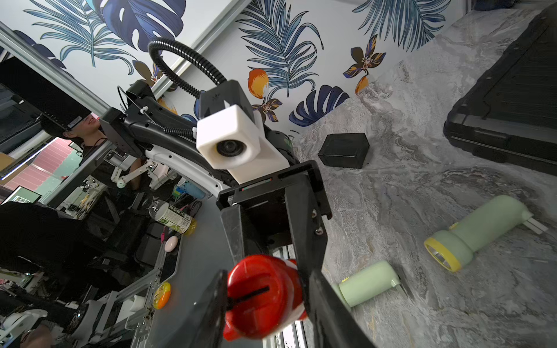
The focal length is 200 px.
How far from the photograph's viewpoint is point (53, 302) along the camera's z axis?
27.08 inches

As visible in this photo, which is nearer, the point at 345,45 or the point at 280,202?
the point at 280,202

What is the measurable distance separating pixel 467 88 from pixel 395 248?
1.234ft

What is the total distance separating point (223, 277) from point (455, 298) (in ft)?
1.15

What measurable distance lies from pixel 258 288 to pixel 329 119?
637mm

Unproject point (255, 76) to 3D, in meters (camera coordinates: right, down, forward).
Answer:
(-0.047, -0.290, 0.644)

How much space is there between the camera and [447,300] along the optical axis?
0.27m

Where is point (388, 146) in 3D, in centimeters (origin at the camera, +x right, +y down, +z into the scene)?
(28.3, -5.4, 46.3)

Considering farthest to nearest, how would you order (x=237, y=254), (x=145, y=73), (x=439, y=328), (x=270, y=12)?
(x=145, y=73) > (x=270, y=12) > (x=439, y=328) > (x=237, y=254)

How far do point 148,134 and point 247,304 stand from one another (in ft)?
1.08

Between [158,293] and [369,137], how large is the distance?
77.2cm

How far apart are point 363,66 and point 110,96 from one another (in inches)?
32.75

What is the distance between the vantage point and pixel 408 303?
0.29 metres

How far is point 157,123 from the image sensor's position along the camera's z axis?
1.035ft

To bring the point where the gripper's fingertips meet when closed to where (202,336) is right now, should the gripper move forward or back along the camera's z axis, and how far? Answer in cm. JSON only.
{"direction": "back", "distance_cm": 3.4}

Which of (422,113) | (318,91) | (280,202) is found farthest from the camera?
(318,91)

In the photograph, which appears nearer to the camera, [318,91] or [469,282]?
[469,282]

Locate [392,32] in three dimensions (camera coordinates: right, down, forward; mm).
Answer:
(386, -405, 612)

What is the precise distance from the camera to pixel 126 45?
0.54 metres

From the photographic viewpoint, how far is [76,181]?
0.66m

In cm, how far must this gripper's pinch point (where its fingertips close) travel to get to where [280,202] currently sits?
7.6

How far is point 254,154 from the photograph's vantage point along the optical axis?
133mm

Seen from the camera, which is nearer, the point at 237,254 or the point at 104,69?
the point at 237,254

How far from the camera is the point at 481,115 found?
30.5 centimetres

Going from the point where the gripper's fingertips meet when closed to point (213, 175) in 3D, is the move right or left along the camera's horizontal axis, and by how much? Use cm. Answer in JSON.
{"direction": "left", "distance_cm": 12.0}

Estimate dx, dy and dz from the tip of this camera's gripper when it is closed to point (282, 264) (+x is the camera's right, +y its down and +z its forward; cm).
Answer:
(0.6, -0.3, 1.1)

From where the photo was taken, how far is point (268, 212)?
171 mm
